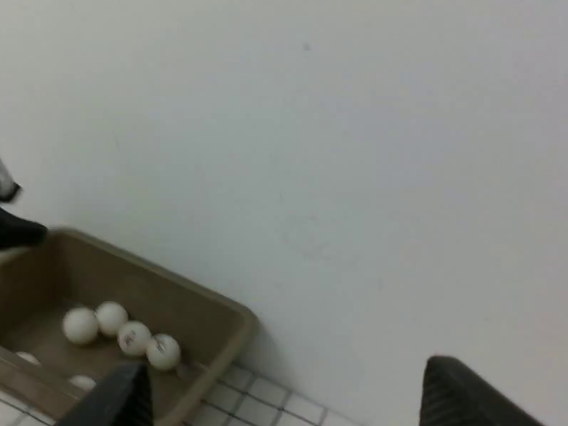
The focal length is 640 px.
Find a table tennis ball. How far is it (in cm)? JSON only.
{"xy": [135, 334], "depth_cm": 74.4}
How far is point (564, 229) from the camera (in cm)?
53.8
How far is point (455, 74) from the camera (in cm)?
51.1
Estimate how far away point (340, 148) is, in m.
0.583
